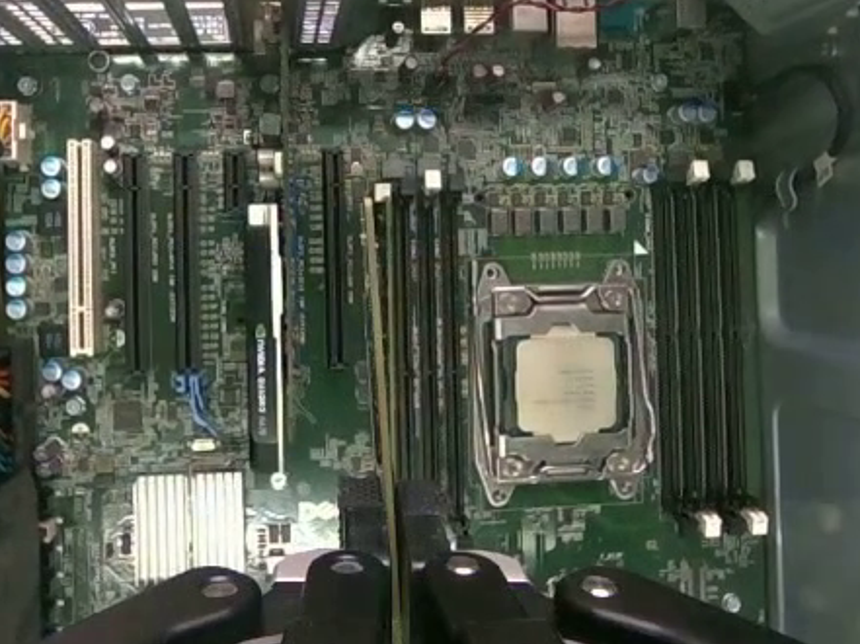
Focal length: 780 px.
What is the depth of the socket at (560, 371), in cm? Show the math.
True span ≈ 8.2 cm
Opposite edges: (556, 286), (566, 481)
Span in pixels = √((566 - 556)² + (481 - 286)²) = 195 px
Depth = focal length · true span / span in pixels = 780 · 8.2 / 195 = 32.8 cm
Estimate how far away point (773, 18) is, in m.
0.280
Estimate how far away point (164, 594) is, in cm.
10.1
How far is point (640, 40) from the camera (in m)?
0.341
